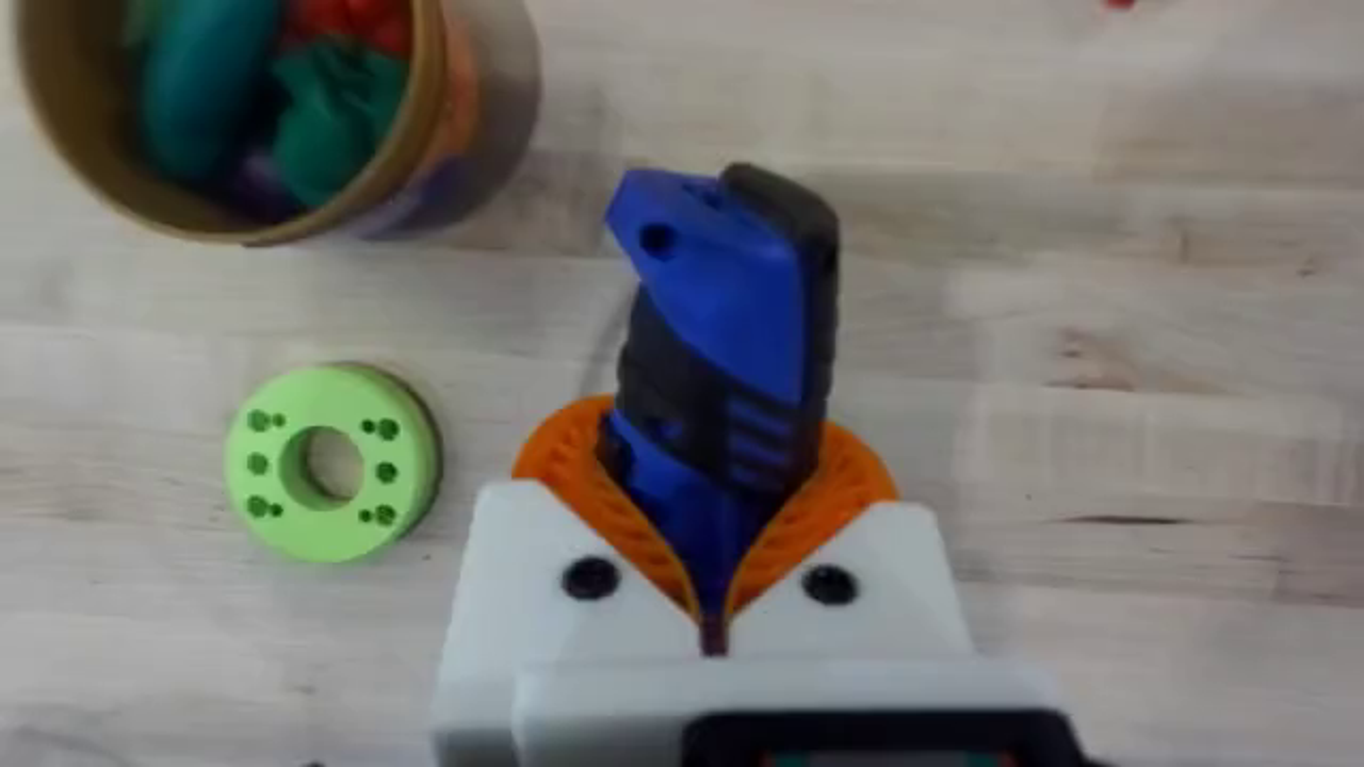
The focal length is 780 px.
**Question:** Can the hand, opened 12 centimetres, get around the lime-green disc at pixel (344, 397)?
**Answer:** Yes

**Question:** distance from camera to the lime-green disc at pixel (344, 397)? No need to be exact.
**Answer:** 34 centimetres

